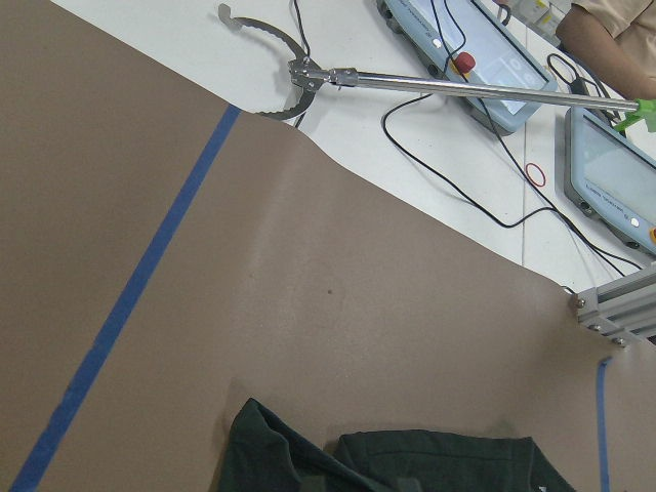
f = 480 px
How far off is the spot at pixel (x=527, y=99) from whoever took this picture? Give it in cm.
70.4 centimeters
I want to know how far the spot at pixel (x=121, y=437) is from the camera. Give it in cm.
25.1 centimeters
nearer the camera? the spot at pixel (x=40, y=420) or the spot at pixel (x=583, y=204)
the spot at pixel (x=40, y=420)
Which is nearer to the camera, would you say: the spot at pixel (x=140, y=24) or the spot at pixel (x=219, y=407)?
the spot at pixel (x=219, y=407)
Estimate, in the real 3D scene, the distance from the spot at pixel (x=40, y=420) to the spot at pixel (x=219, y=407). Give it in cm.
9.1 centimeters
i need the depth for the spot at pixel (x=420, y=240)
Give it in cm.
41.3 centimeters
Measure the straight-line distance from the spot at pixel (x=420, y=240) to the spot at pixel (x=121, y=437). Give it in cm.
27.1 centimeters
